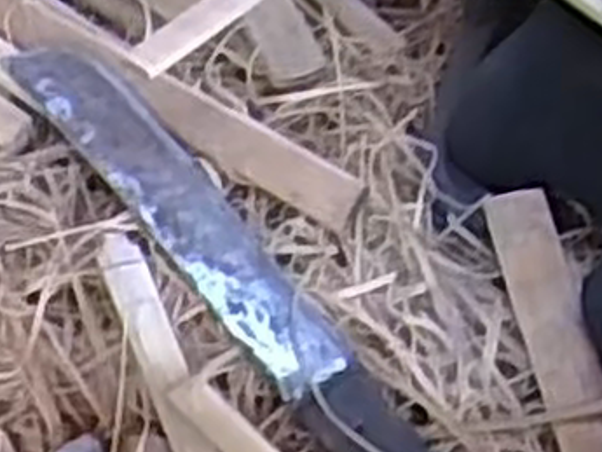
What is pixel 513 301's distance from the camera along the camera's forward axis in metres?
0.65

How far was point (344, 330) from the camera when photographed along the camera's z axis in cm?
64.2

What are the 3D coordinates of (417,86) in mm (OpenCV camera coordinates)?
(64, -76, 745)

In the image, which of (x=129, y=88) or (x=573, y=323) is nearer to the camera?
(x=573, y=323)

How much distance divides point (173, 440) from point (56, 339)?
0.285 ft

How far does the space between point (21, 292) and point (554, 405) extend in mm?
273

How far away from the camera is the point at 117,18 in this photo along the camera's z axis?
78.2 centimetres

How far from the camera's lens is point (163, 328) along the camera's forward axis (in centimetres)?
64.4

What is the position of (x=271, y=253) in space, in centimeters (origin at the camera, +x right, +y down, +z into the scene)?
(-1.5, 1.4, 66.5)

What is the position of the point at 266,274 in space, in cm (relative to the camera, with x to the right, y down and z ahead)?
(-1.7, 2.4, 65.4)

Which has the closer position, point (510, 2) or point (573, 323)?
point (573, 323)

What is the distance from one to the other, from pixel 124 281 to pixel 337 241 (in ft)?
0.35

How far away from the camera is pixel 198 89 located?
0.72m

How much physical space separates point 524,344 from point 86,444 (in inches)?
8.43

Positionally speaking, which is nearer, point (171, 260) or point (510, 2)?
point (171, 260)

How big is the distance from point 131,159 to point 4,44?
0.382 feet

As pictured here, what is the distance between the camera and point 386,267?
66.0cm

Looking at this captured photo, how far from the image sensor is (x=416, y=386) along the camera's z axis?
626 millimetres

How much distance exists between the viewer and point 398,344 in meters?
0.63

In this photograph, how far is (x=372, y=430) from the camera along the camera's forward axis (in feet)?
2.00

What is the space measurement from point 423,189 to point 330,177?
47 mm
